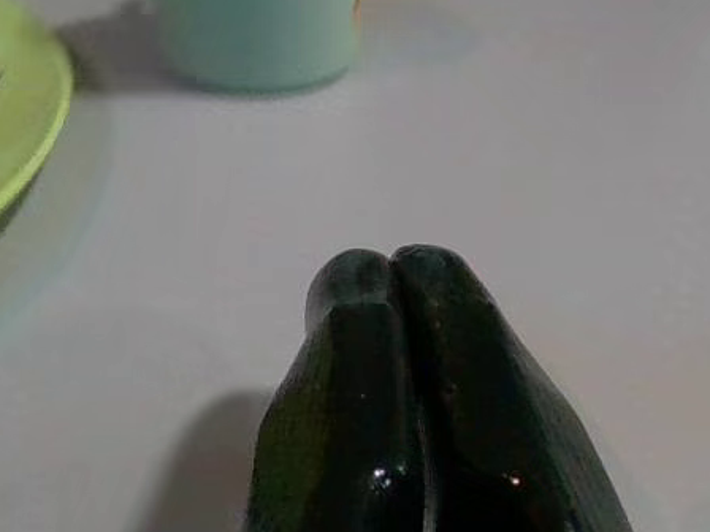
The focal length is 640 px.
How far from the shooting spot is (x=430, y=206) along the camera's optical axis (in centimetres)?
18.5

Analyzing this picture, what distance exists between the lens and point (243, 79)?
0.228 meters

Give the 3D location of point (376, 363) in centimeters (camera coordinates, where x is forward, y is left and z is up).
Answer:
(7.0, -0.2, -1.1)

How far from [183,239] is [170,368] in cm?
4.4

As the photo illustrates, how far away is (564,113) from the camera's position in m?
0.234

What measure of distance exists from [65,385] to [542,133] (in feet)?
0.560

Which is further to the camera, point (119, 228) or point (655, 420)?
point (119, 228)

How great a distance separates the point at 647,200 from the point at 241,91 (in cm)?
14.5

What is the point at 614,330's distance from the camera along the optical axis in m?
0.150

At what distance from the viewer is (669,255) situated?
173 millimetres

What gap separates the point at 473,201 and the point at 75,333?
4.44 inches

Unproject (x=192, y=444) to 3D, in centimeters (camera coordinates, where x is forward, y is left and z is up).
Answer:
(12.1, 3.1, -3.4)

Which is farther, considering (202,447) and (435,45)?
(435,45)

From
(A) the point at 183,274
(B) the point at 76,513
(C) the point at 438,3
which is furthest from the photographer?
(C) the point at 438,3

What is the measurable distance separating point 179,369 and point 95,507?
3.2 cm

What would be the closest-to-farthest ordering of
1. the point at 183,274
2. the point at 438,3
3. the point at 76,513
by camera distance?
the point at 76,513
the point at 183,274
the point at 438,3

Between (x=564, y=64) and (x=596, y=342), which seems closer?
(x=596, y=342)

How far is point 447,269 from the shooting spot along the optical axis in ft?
0.295

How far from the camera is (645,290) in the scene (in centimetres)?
16.1

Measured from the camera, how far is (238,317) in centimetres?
14.7

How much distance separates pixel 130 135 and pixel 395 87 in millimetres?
101

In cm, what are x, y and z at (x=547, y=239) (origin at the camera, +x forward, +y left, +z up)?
(17.5, -5.3, 0.7)

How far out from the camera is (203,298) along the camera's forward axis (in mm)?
151
